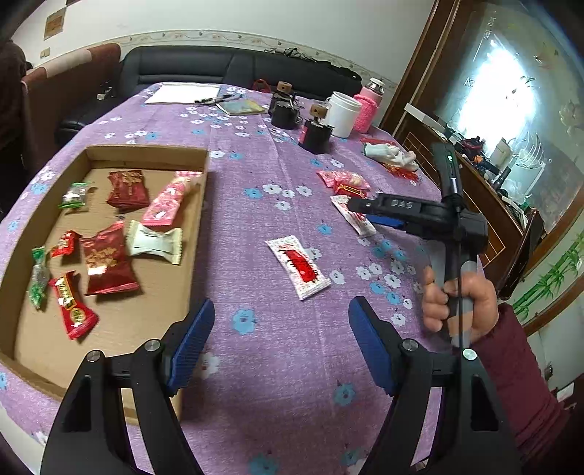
depth check: the spot at pixel (172, 371) vs the spot at pixel (241, 152), which is farther
spot at pixel (241, 152)
What is the depth value of the spot at pixel (113, 337)? Answer in millimeters. Leave out the unit.
132
Guess how far the spot at pixel (238, 294) is from the lens. Answer in millimeters. Leave out the unit.
198
Is the spot at pixel (229, 220) nearer the camera than the spot at pixel (461, 212), or is it the reverse?
spot at pixel (461, 212)
Estimate the camera's range to the spot at pixel (342, 113). Answer in millimeters. Leave out the unit.
472
How far apart are the spot at pixel (172, 371) and the spot at pixel (461, 212) in real space, point to point? Answer in millimeters. Leave out the unit.
244
